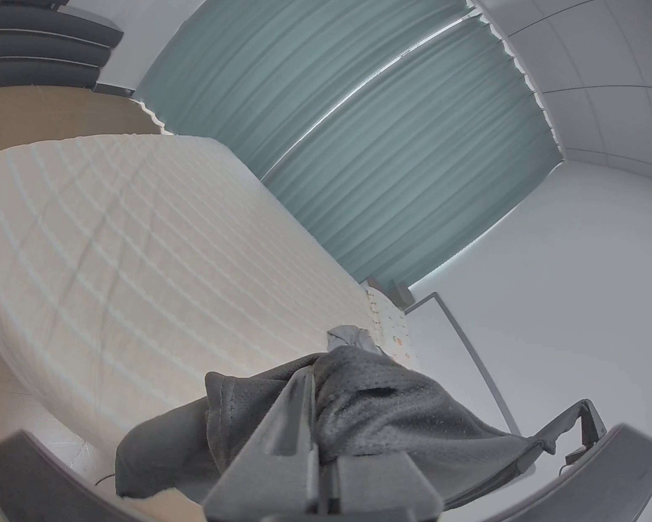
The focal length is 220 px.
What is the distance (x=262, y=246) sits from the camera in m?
0.903

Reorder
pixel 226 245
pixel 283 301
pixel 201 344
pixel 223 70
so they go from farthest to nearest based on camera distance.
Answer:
1. pixel 223 70
2. pixel 283 301
3. pixel 226 245
4. pixel 201 344

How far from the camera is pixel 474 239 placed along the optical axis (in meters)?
1.848

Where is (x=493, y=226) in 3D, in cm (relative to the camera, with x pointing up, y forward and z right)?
(32.9, 175.4, 161.9)

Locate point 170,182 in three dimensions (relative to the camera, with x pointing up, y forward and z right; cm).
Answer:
(27.8, 63.1, -54.9)

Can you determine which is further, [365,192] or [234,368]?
[365,192]

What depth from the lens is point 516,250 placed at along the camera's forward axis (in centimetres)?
137.9

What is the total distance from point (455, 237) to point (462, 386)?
1.347 meters

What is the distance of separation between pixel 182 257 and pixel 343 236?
1.516m

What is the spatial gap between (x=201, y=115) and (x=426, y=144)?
75.50 inches

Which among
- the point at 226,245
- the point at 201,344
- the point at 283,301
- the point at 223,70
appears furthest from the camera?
the point at 223,70

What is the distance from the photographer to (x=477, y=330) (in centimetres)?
122.4

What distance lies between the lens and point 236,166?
1.238 metres

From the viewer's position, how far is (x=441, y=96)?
53.09 inches

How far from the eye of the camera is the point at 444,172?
161.5 cm

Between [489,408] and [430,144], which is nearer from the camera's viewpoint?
[489,408]

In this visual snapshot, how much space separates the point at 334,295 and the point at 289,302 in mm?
437

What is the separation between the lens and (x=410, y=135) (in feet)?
4.957

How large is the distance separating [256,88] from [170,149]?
1.117 m

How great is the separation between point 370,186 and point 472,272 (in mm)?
1117

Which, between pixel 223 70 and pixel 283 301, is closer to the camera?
pixel 283 301

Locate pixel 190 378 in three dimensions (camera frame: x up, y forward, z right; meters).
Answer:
(-0.232, 0.347, -0.265)

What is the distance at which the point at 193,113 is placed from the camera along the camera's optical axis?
1.462 metres
